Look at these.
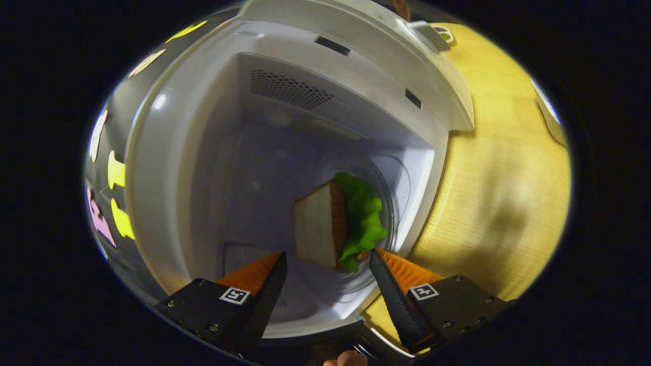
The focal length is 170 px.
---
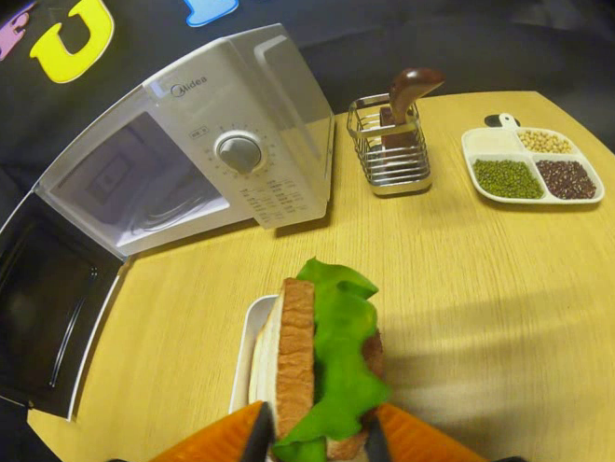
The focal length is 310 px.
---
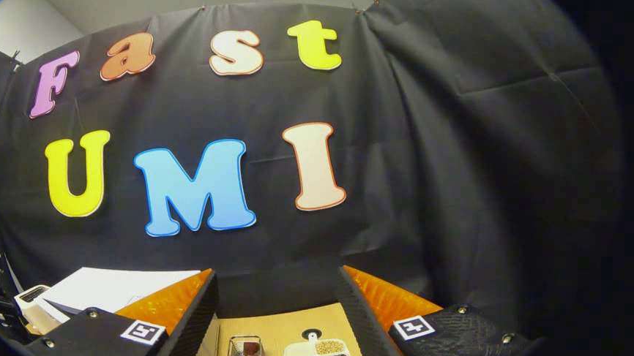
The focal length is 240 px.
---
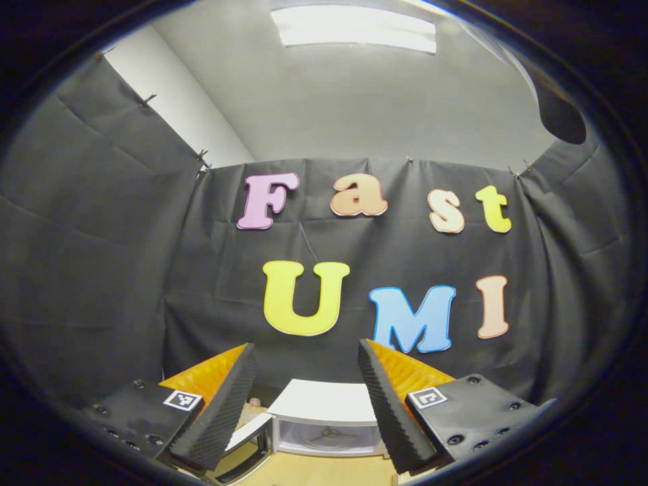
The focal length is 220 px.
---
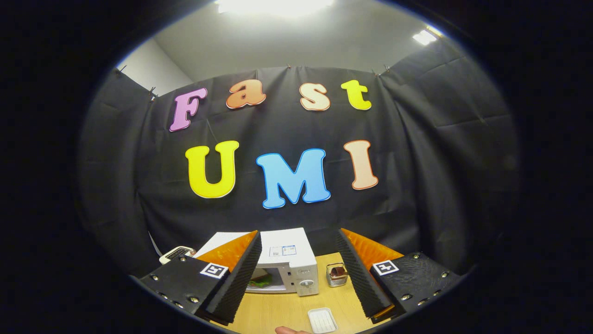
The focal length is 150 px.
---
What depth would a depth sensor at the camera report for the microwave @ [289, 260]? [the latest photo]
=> about 363 mm
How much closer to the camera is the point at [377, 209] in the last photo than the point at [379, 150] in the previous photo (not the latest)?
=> 1553 mm
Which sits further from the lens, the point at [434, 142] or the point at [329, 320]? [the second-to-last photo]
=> the point at [434, 142]
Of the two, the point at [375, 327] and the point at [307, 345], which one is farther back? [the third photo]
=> the point at [307, 345]
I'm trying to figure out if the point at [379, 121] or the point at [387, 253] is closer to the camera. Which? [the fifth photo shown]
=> the point at [387, 253]
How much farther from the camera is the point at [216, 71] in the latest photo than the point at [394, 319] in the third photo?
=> 1295 mm
